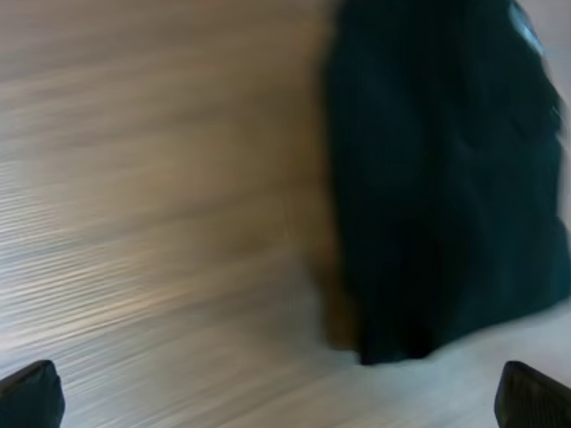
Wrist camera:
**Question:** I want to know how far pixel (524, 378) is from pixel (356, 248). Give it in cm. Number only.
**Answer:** 20.8

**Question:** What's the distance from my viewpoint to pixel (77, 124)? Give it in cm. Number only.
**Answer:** 23.7

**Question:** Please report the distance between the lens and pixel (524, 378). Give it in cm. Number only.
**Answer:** 8.5

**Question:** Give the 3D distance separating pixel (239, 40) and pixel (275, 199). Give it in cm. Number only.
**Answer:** 9.6

